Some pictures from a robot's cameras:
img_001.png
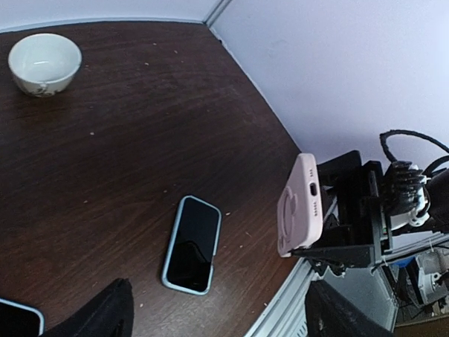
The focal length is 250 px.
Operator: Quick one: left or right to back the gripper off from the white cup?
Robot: Right
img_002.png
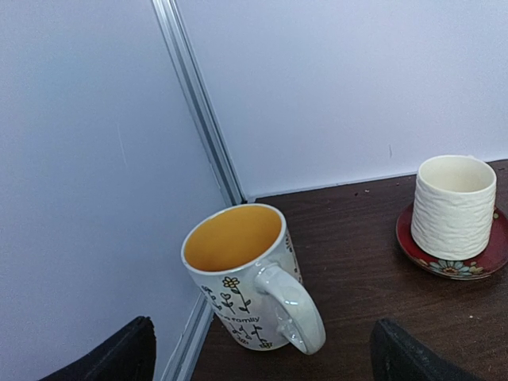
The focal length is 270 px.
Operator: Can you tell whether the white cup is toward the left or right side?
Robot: Right
